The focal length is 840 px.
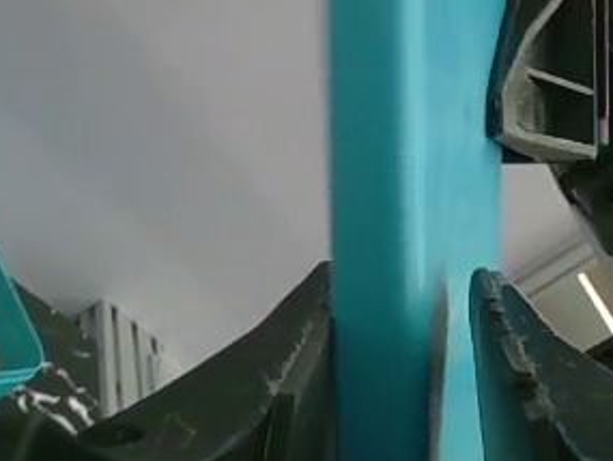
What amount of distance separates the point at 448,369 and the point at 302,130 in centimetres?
64.3

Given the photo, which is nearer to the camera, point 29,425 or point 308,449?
point 29,425

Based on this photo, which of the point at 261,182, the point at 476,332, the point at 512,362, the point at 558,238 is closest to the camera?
the point at 512,362

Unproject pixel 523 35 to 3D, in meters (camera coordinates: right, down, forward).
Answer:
(0.069, -0.062, 0.258)

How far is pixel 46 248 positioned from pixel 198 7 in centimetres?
26.7

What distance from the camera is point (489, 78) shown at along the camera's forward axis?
0.755ft

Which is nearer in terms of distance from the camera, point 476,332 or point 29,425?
point 29,425

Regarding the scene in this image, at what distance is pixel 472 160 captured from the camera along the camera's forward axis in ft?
0.599

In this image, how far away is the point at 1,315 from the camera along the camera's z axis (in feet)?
1.989

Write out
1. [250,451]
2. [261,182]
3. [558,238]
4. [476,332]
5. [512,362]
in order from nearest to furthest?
[250,451], [512,362], [476,332], [261,182], [558,238]

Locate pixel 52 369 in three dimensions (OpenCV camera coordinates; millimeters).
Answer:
(-198, 109, 707)

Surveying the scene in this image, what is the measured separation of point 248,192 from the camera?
80.8 centimetres

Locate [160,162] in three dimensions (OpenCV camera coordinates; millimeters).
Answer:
(-126, -61, 764)

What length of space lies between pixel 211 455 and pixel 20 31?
0.650 m

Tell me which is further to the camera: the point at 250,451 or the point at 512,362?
the point at 512,362

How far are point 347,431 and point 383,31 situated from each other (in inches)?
2.29

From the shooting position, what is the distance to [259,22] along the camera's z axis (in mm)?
699

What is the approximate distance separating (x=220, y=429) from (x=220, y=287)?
31.50 inches

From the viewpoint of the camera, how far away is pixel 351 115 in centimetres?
12.0

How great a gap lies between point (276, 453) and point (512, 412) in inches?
1.12

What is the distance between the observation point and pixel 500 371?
102mm

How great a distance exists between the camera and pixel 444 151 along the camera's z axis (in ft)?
0.465

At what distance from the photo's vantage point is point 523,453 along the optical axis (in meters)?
0.082
